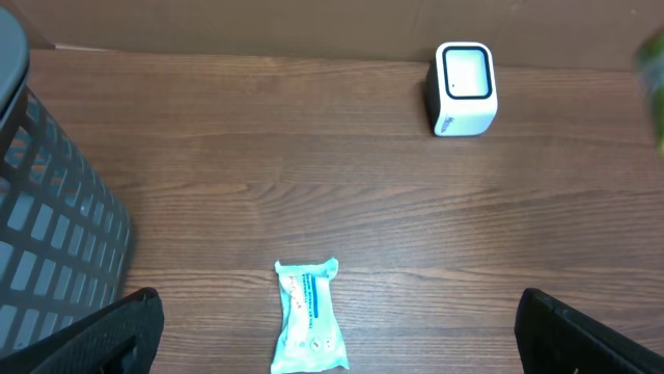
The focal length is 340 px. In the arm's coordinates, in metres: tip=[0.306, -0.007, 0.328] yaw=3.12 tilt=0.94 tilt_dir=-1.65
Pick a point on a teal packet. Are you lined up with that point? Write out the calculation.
Teal packet: at (309, 351)
Going straight down, the gripper lands at: (309, 348)
Offset right in the picture ≈ 0.000 m
Offset up in the picture ≈ -0.003 m
Picture right, in the arm's axes = (cos(yaw), sin(yaw)) = (cos(3.12), sin(3.12)) = (-1.000, 0.022)
Picture up, in the arm's axes = (-sin(yaw), cos(yaw)) = (-0.022, -1.000)
Move = offset right * picture right + offset up * picture up = 0.000 * (-1.000, 0.022) + (-0.003) * (-0.022, -1.000) = (0.000, 0.003) m
Goal = tip + move = (0.306, -0.007) + (0.000, 0.003) = (0.306, -0.004) m
Length of the move = sqrt(0.000^2 + 0.003^2) = 0.003 m
Lined up (within 0.02 m)? 0.003 < 0.02, so yes
